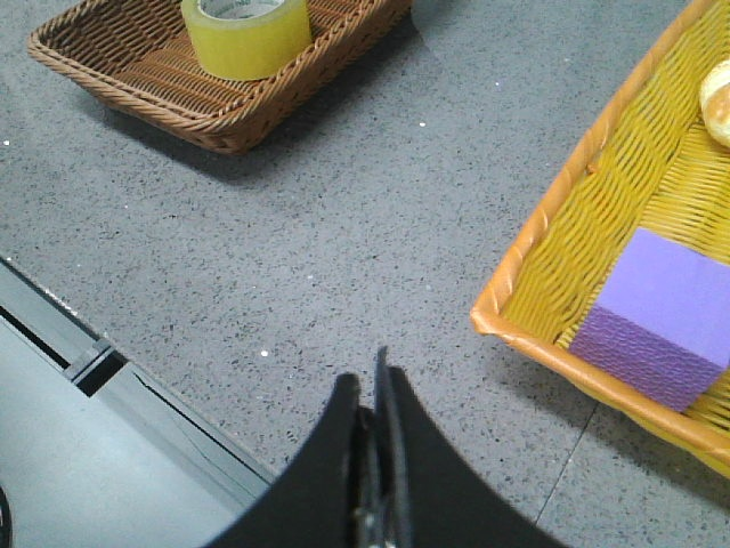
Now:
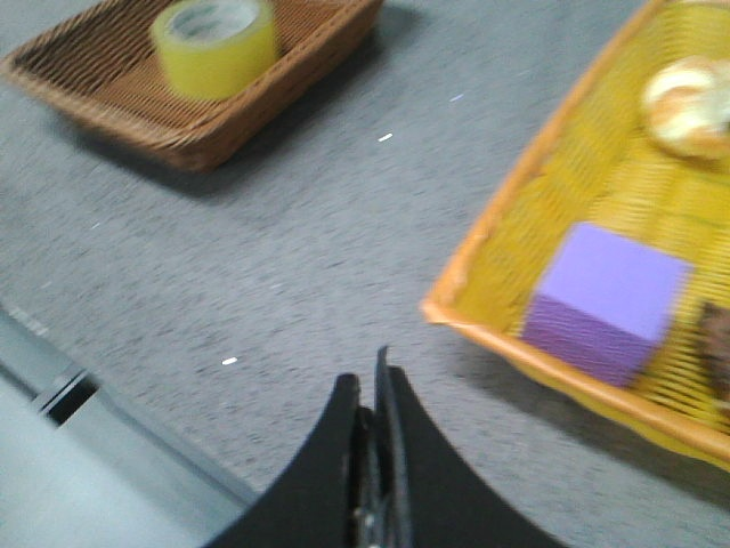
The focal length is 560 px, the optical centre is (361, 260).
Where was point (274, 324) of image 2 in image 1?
[309, 317]
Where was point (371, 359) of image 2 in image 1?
[408, 358]
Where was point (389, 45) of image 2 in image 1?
[424, 26]
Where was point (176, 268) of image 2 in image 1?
[208, 255]
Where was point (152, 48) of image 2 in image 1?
[183, 23]
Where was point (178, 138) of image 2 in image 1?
[210, 122]
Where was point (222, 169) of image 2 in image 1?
[255, 152]
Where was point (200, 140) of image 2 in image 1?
[232, 124]
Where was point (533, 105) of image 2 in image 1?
[578, 95]
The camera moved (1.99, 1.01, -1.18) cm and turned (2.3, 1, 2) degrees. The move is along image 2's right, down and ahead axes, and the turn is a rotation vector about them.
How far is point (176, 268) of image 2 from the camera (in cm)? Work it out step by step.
Match in image 1: (208, 255)
Lens distortion: small
Corrected for the turn = (208, 255) rotated by (-2.3, -1, -2) degrees = (198, 283)
Shift in x = 198 − 176 = 22 px
Pixels from centre = 198 − 361 = -163 px
Depth = (focal length × move right − pixels from centre × move ahead) ÷ shift = (560 × 1.99 − (-163) × (-1.18)) ÷ 22 = (1114.4 − 192.34) ÷ 22 = 922.06 ÷ 22 = 41.9 cm
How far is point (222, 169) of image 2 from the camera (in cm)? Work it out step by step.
Match in image 1: (255, 152)
Lens distortion: small
Corrected for the turn = (255, 152) rotated by (-2.3, -1, -2) degrees = (242, 179)
Shift in x = 242 − 222 = 20 px
Pixels from centre = 242 − 361 = -119 px
Depth = (focal length × move right − pixels from centre × move ahead) ÷ shift = (560 × 1.99 − (-119) × (-1.18)) ÷ 20 = (1114.4 − 140.42) ÷ 20 = 973.98 ÷ 20 = 48.7 cm
